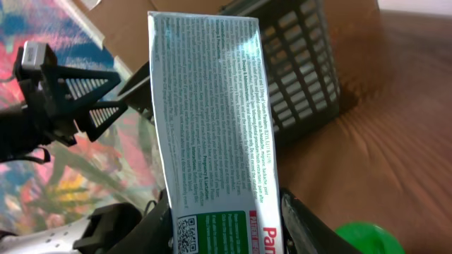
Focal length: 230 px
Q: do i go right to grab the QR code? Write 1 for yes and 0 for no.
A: 0
